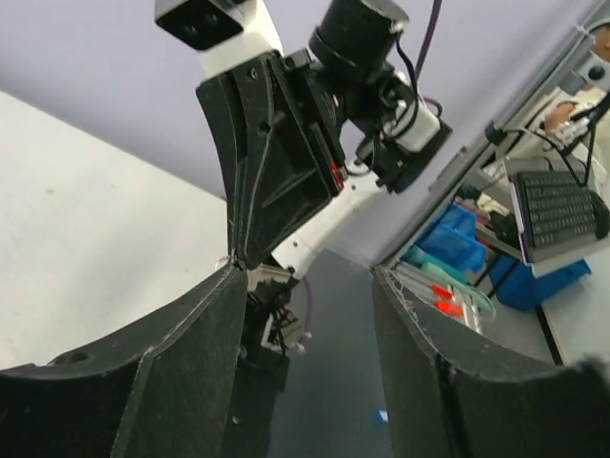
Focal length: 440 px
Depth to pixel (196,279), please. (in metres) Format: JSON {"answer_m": 0.756}
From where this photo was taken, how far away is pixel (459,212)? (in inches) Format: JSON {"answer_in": 49.1}
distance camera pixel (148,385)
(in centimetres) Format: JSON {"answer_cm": 7.1}
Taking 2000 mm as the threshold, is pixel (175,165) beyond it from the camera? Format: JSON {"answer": false}
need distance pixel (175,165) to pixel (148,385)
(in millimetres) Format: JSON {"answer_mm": 929}
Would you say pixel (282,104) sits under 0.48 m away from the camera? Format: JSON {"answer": true}
